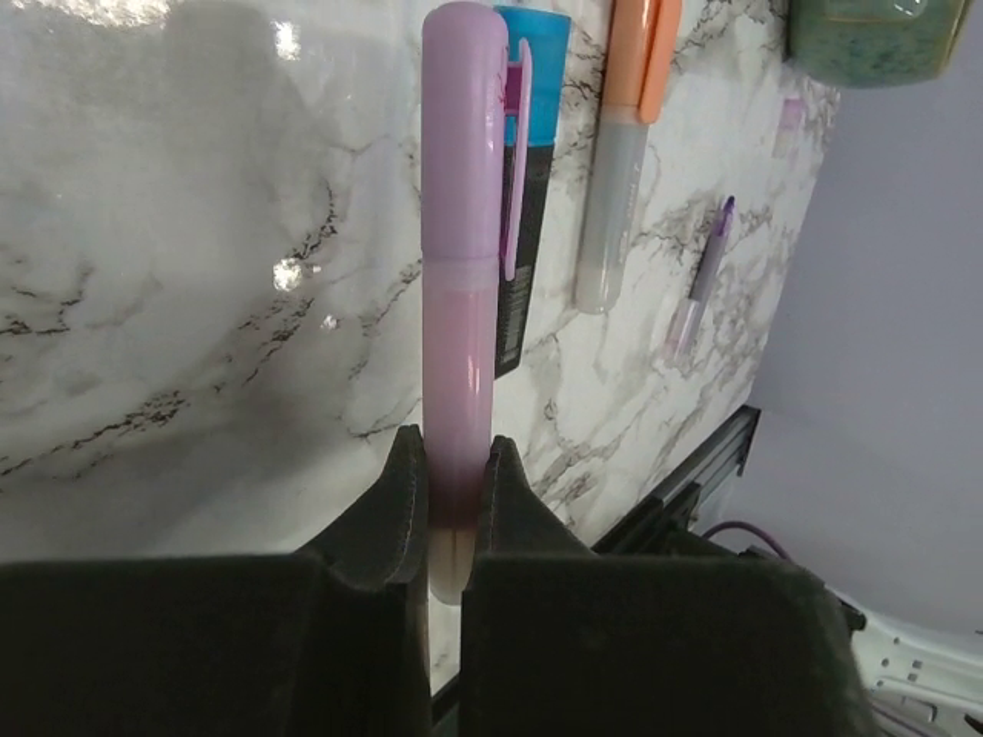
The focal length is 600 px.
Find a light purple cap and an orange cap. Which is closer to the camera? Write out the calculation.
Light purple cap: pixel (472, 88), depth ≈ 9.2 cm
Orange cap: pixel (647, 23), depth ≈ 19.6 cm
Compare the depths: 9.2 < 19.6
Closer to the camera: light purple cap
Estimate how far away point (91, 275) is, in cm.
10.0
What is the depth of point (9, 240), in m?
0.09
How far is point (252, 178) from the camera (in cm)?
11.8
